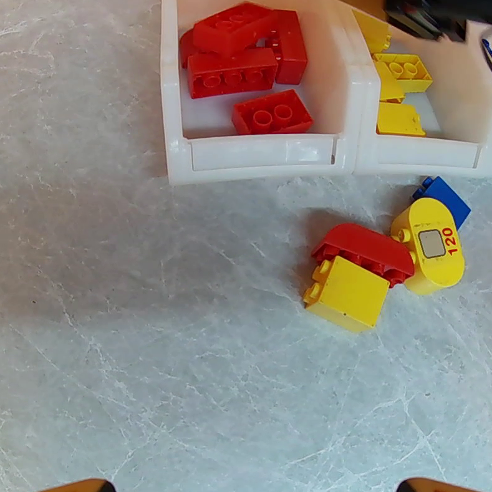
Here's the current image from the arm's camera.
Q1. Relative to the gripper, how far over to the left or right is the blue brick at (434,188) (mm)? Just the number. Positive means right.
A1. 158

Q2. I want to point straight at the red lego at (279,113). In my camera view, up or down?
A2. up

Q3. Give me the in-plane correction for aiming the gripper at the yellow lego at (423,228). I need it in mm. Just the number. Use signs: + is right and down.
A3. 132, 0

